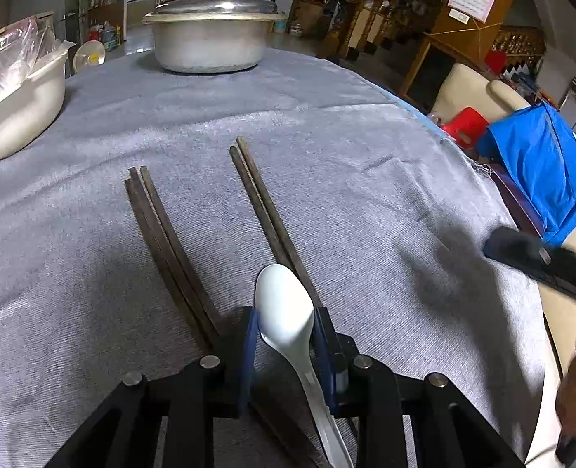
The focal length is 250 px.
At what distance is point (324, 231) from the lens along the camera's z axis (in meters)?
0.170

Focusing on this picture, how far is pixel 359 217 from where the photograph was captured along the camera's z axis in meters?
0.186

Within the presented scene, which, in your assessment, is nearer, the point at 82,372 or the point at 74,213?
the point at 82,372

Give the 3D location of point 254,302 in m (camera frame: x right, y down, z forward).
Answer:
(-0.017, 0.036, 0.127)

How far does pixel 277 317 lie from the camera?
0.116 m

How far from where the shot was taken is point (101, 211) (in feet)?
0.459

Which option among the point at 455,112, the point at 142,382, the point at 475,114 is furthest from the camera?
the point at 455,112

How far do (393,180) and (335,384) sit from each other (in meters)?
0.204

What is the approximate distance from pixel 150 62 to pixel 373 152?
0.396 meters

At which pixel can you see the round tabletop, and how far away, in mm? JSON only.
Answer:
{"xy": [364, 140], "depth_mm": 259}

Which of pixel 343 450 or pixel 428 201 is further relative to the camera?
pixel 428 201

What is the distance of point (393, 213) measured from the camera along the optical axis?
0.198m

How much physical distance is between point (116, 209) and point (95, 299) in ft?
0.213

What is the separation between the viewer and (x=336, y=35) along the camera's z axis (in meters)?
2.306

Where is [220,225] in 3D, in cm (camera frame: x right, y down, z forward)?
(-4.2, -0.6, 15.4)

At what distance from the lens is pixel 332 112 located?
284 mm

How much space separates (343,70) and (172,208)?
466 mm

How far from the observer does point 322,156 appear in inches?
8.69
